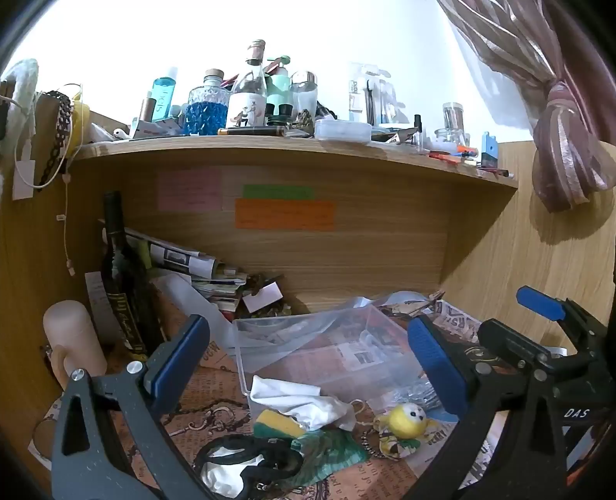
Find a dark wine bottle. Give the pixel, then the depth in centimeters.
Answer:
[123,278], 24.1 centimeters

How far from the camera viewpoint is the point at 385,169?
396mm

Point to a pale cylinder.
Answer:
[72,336]

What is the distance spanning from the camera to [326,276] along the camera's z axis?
1.757ft

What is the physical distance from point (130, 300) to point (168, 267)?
102mm

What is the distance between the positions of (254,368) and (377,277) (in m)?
0.356

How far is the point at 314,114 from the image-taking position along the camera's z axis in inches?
13.87

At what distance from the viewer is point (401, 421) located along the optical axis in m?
0.197

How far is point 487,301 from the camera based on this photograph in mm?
405

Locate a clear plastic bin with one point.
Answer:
(320,351)

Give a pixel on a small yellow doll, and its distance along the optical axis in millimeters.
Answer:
(406, 419), 197 millimeters

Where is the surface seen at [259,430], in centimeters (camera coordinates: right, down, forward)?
(-5.2, 19.4, 19.8)

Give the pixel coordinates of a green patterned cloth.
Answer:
(328, 454)

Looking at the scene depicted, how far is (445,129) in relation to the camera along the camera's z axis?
1.272ft

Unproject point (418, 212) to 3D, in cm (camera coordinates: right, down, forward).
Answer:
(27.1, -9.2, 53.3)

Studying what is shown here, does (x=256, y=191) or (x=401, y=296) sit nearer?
(x=256, y=191)

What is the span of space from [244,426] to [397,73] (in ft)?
2.544

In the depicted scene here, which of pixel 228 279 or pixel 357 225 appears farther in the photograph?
pixel 357 225

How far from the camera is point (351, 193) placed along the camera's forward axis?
49.7 centimetres

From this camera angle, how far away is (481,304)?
1.392 ft

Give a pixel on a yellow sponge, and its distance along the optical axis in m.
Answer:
(278, 423), 0.206 m

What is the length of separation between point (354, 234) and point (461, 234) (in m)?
0.279

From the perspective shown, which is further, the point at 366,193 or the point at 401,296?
the point at 401,296
